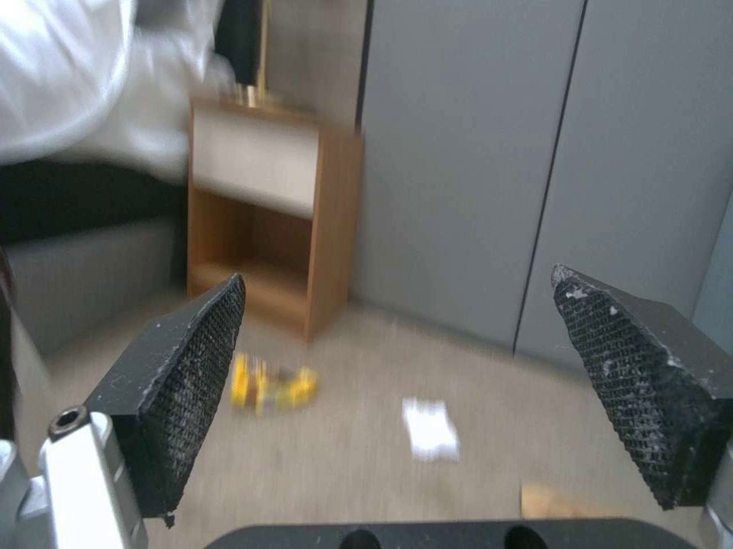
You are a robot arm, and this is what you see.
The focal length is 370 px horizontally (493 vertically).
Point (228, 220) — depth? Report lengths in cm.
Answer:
About 115.2 centimetres from the camera.
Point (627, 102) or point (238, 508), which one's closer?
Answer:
Point (238, 508) is nearer.
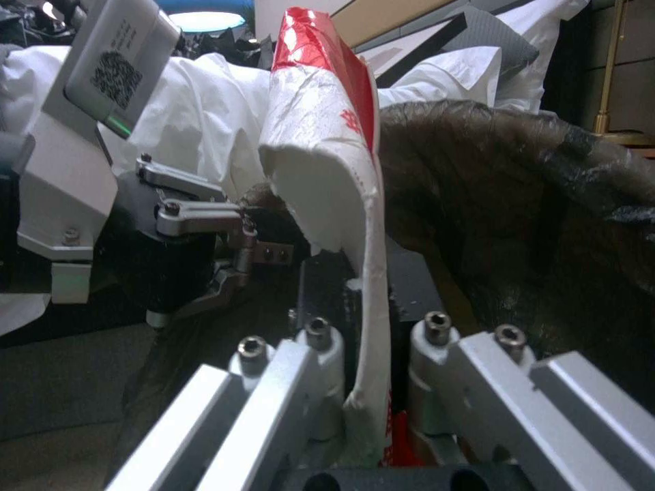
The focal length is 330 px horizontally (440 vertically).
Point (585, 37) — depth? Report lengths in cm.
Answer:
About 101.2 centimetres from the camera.
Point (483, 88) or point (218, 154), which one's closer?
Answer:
Point (218, 154) is nearer.
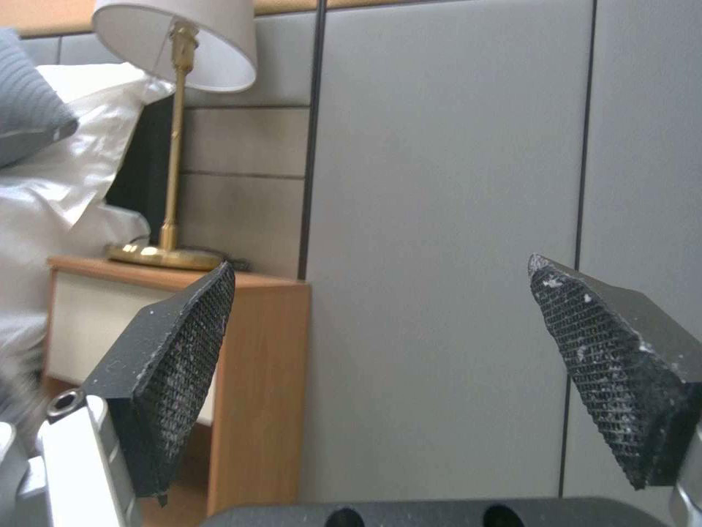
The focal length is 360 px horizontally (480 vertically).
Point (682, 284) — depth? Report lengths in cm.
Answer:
About 60.9 centimetres from the camera.
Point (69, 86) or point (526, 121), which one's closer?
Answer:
Point (526, 121) is nearer.
